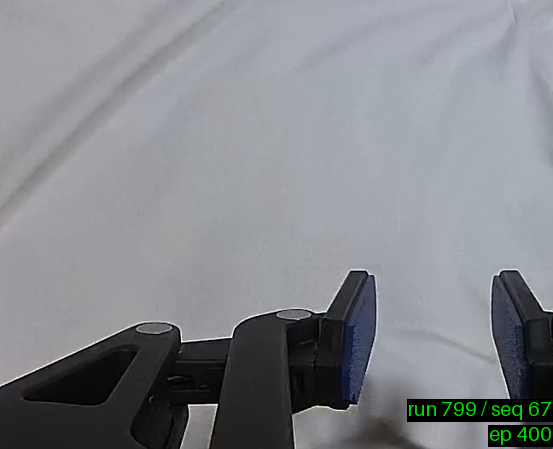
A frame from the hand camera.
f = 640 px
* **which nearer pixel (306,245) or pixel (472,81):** pixel (306,245)
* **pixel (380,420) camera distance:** 8.0 in
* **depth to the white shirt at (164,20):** 11.3 in
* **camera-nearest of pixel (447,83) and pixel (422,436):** pixel (422,436)
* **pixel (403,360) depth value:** 8.4 in
